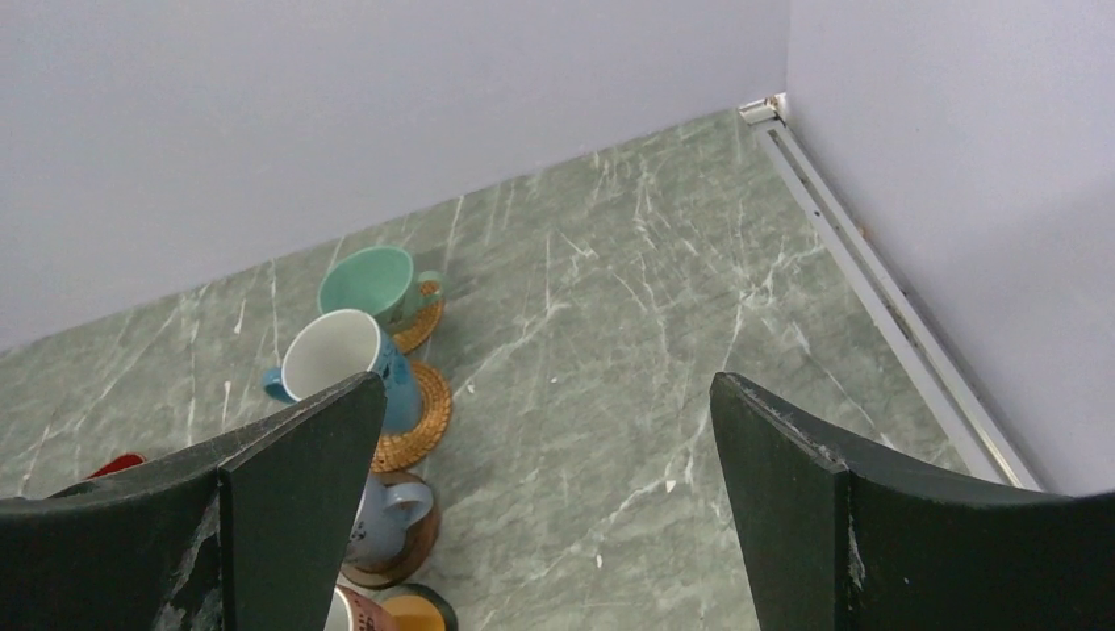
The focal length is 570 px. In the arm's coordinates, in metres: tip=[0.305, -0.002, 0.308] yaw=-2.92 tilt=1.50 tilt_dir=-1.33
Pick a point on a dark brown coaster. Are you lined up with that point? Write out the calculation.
Dark brown coaster: at (378, 577)
Spot straight below the gripper: (670, 593)
Offset right in the picture ≈ -0.218 m
Offset up in the picture ≈ 0.018 m
Picture right, in the arm's axes = (cos(yaw), sin(yaw)) = (cos(-2.92), sin(-2.92)) = (-0.976, -0.220)
Picture up, in the arm's axes = (-sin(yaw), cos(yaw)) = (0.220, -0.976)
Move = offset right × picture right + offset up × picture up = -0.218 × (-0.976, -0.220) + 0.018 × (0.220, -0.976) = (0.217, 0.030) m
Target = tip + move = (0.305, -0.002) + (0.217, 0.030) = (0.522, 0.028) m
Length of the move = √(0.217² + 0.030²) = 0.219 m
Lined up (within 0.02 m)? 0.219 ≥ 0.02, so no
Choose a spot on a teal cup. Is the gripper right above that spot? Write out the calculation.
Teal cup: at (374, 283)
Spot straight below the gripper: (670, 593)
Offset right in the picture ≈ -0.252 m
Offset up in the picture ≈ 0.276 m
Picture right, in the arm's axes = (cos(yaw), sin(yaw)) = (cos(-2.92), sin(-2.92)) = (-0.976, -0.220)
Picture up, in the arm's axes = (-sin(yaw), cos(yaw)) = (0.220, -0.976)
Move = offset right × picture right + offset up × picture up = -0.252 × (-0.976, -0.220) + 0.276 × (0.220, -0.976) = (0.307, -0.214) m
Target = tip + move = (0.305, -0.002) + (0.307, -0.214) = (0.612, -0.216) m
Length of the move = √(0.307² + (-0.214)²) = 0.374 m
Lined up (within 0.02 m)? 0.374 ≥ 0.02, so no
